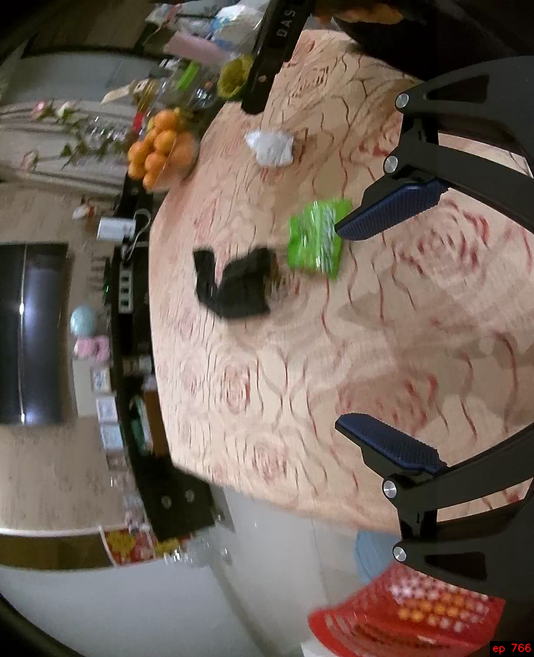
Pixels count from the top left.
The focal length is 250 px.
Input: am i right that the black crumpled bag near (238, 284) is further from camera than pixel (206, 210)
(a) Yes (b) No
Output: (b)
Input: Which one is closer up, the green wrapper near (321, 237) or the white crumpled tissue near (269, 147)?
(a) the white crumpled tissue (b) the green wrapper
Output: (b)
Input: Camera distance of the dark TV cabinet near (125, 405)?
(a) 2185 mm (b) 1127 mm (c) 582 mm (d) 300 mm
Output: (b)
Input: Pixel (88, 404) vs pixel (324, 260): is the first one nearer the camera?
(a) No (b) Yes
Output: (a)
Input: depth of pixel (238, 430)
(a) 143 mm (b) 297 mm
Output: (b)
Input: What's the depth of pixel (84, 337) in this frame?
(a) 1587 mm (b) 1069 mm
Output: (b)
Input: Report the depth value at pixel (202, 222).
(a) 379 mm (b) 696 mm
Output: (a)
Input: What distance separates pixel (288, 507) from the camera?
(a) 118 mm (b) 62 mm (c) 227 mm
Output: (c)
